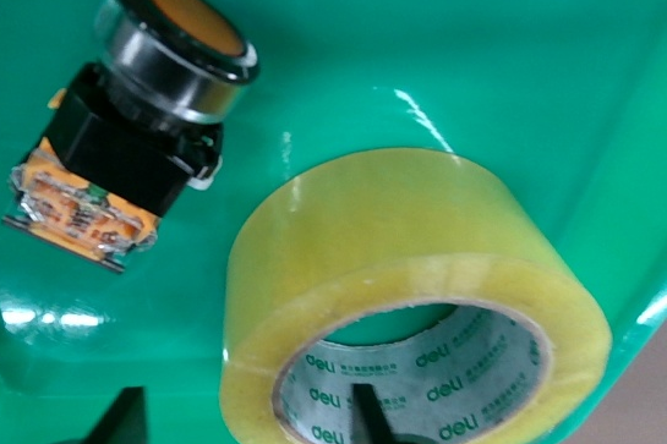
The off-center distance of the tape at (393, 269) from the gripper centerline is 3.6 centimeters to the right.
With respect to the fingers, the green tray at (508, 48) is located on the right.
